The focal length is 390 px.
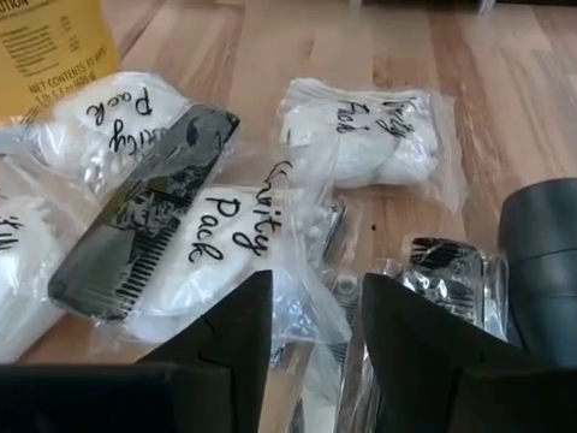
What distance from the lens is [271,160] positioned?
207mm

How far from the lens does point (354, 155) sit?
0.190 meters

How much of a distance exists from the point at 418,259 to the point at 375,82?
6.08 inches

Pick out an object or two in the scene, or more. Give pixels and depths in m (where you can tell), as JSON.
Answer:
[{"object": "yellow-labelled container", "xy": [29, 42], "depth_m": 0.180}, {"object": "crinkled clear sachet", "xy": [319, 315]}, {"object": "black comb", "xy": [142, 217], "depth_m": 0.146}]

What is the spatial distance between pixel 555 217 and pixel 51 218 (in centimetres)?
19.2

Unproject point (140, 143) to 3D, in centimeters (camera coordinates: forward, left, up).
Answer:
(18.1, 7.0, 3.4)

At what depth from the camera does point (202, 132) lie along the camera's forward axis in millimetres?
181

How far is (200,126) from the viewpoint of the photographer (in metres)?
0.184

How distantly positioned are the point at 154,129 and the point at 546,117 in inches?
8.95

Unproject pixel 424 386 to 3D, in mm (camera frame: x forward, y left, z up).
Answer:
(69, -24, -30)

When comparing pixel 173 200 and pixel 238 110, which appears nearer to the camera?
pixel 173 200

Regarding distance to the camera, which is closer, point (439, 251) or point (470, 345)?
point (470, 345)

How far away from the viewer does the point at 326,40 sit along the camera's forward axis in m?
0.296

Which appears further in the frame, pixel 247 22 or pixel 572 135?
pixel 247 22

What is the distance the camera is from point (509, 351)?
6.3cm

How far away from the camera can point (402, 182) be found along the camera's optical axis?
0.192 meters

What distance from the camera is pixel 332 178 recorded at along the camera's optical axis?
7.21 inches

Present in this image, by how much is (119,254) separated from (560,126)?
0.818 feet
